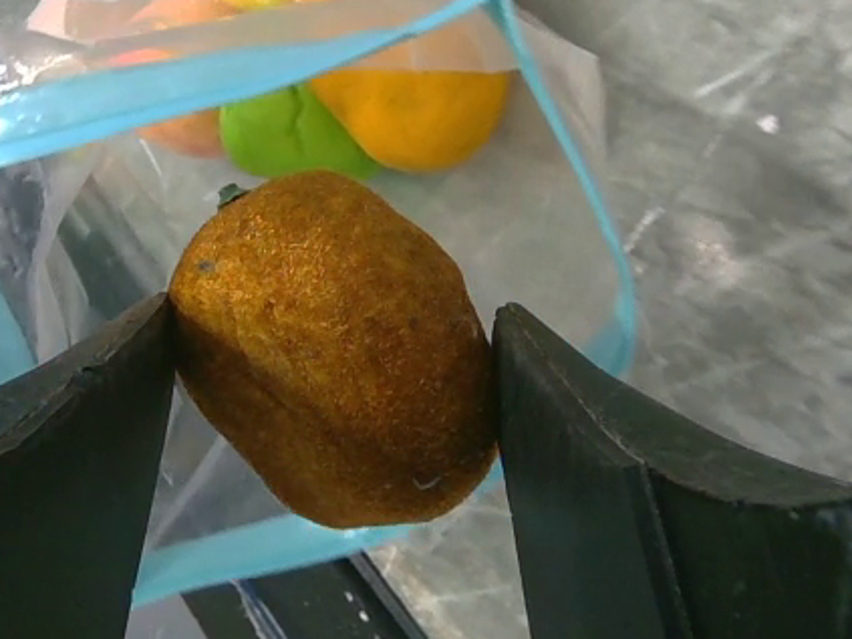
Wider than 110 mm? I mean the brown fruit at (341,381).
no
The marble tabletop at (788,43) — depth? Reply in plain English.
The z-distance from the camera to the marble tabletop is 230 mm.
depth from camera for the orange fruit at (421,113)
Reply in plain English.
The orange fruit at (421,113) appears at a camera distance of 256 mm.
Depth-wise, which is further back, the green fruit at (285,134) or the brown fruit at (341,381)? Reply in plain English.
Checking the green fruit at (285,134) against the brown fruit at (341,381), the farther from the camera turns out to be the green fruit.
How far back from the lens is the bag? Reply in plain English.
Seen from the camera, the bag lies at a depth of 282 mm.
